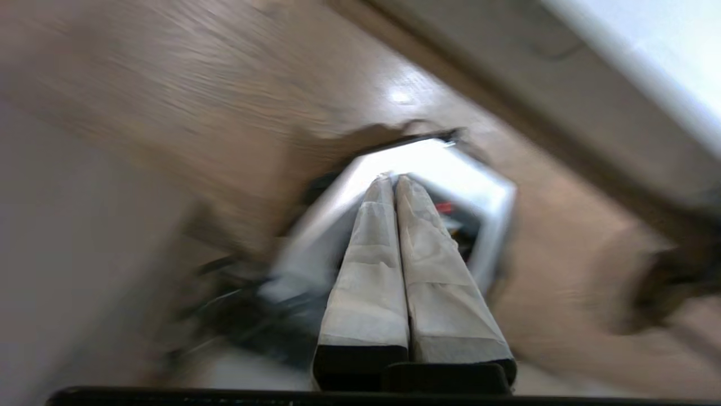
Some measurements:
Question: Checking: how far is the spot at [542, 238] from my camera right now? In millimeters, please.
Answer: That's 1185 millimeters.

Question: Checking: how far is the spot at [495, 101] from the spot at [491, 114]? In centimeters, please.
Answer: It comes to 3.6 centimeters.

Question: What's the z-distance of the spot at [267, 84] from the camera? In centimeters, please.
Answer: Looks like 96.6 centimeters.

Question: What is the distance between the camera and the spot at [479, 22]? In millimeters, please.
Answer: Looks like 952 millimeters.

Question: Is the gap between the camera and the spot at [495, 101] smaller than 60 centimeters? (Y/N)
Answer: N

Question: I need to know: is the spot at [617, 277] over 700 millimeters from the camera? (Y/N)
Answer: Y

